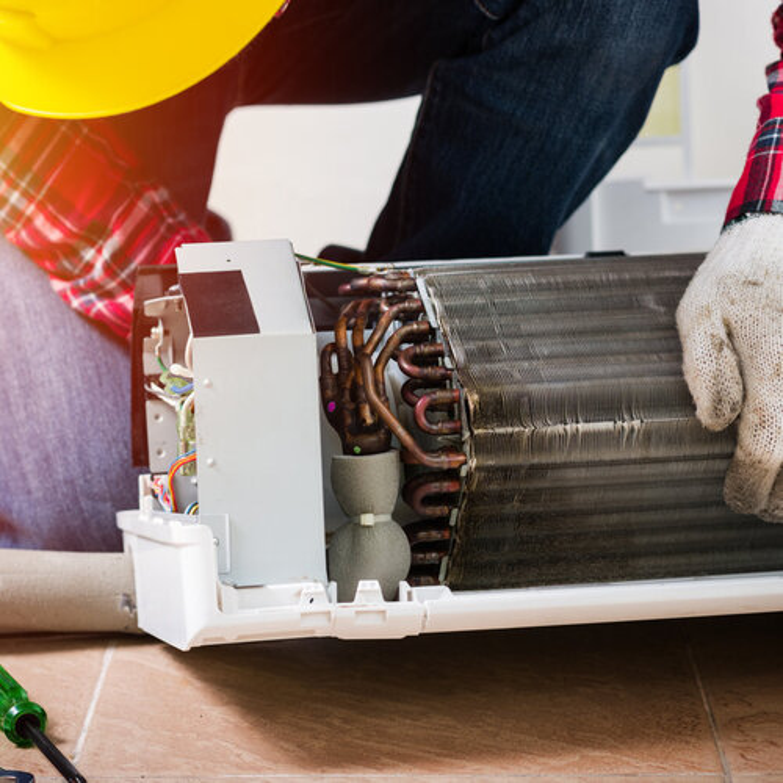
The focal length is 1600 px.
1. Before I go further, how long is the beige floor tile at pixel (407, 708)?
about 41.5 centimeters
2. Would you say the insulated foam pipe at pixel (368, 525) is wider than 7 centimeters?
nope
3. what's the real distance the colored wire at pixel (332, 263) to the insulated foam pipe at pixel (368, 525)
about 22.9 centimeters
